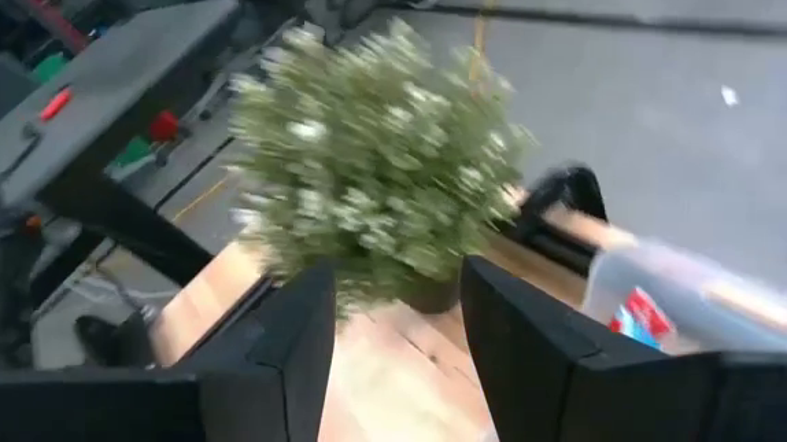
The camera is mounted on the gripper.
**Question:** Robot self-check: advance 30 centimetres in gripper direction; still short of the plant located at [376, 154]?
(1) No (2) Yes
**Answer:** 1

